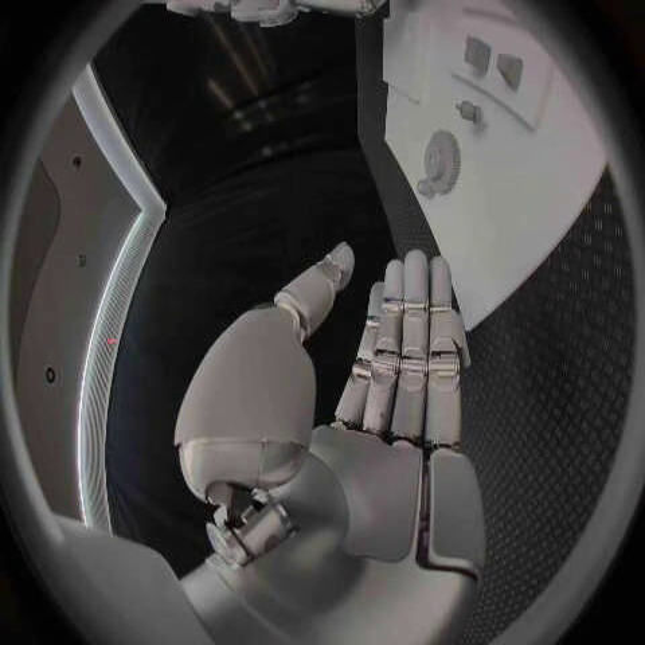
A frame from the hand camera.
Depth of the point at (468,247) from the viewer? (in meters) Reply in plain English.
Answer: Measured from the camera, the point at (468,247) is 0.154m away.
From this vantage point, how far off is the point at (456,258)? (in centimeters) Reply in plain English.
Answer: Along the camera's viewing axis, the point at (456,258) is 18.1cm out.
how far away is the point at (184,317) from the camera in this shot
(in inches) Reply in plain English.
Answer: The depth of the point at (184,317) is 32.9in.
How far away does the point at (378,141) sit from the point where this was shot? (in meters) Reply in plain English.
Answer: The point at (378,141) has a depth from the camera of 0.405m.
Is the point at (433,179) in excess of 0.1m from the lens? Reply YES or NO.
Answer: YES
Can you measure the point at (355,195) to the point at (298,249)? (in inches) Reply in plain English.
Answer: The real-world distance between the point at (355,195) and the point at (298,249) is approximately 20.9in.
